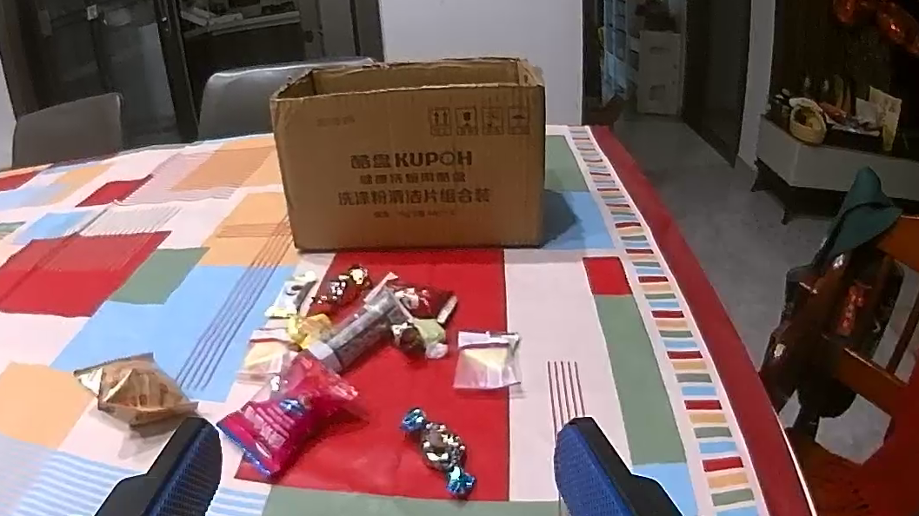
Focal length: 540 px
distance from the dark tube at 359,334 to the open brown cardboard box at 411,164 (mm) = 162
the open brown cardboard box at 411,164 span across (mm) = 233
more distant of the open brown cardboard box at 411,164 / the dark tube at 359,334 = open brown cardboard box
